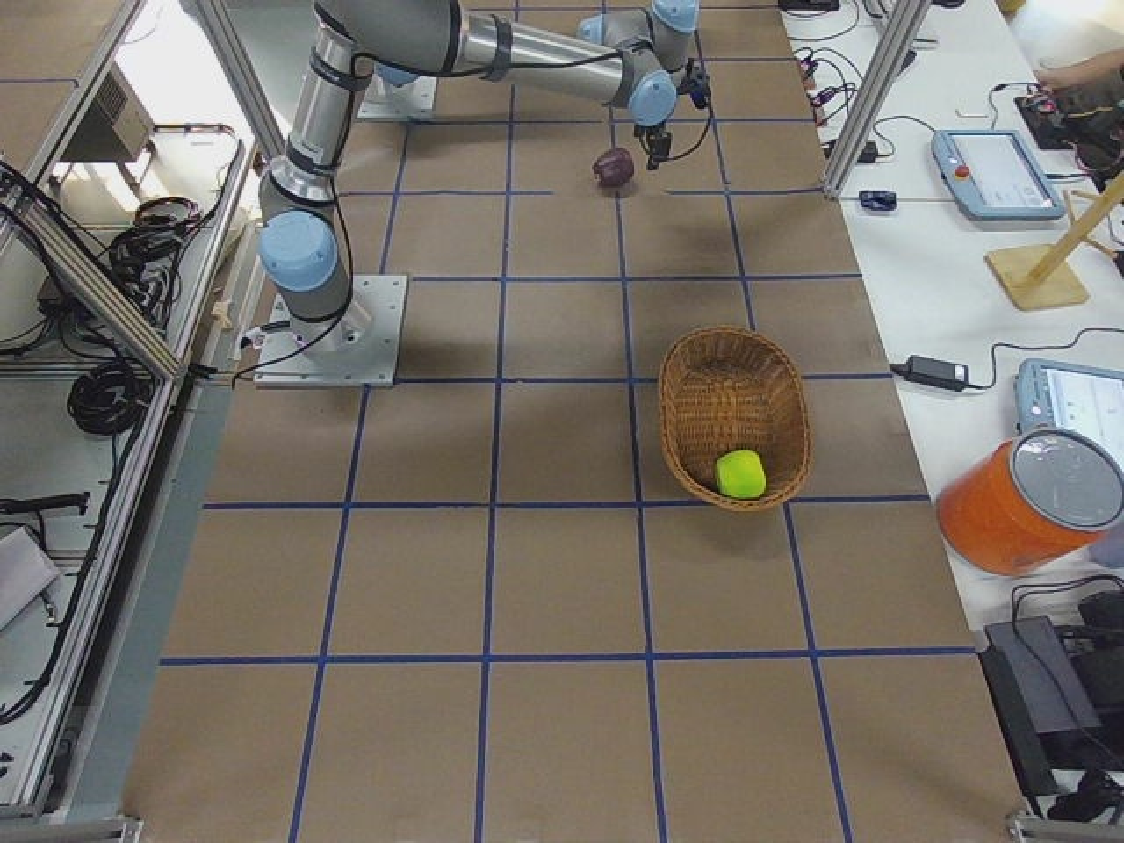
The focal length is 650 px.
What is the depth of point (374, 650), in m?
0.954
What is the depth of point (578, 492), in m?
1.075
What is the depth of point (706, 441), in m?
1.097
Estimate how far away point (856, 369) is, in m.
1.188
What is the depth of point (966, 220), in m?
1.457
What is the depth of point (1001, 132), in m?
1.600
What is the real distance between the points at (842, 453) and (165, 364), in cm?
189.0
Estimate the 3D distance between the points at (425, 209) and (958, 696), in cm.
128.5
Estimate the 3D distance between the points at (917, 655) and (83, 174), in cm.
300.6
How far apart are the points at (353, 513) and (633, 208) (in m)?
0.853
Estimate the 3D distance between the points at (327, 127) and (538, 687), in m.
0.893
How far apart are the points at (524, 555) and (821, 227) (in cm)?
92.6
